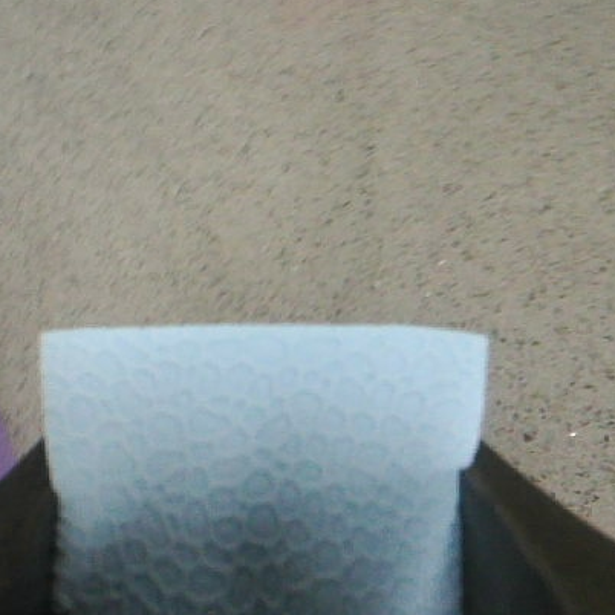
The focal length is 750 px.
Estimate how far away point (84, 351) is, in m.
0.094
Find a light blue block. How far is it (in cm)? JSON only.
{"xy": [254, 478], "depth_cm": 9.2}
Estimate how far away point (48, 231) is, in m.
0.349
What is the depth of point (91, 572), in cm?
9.1
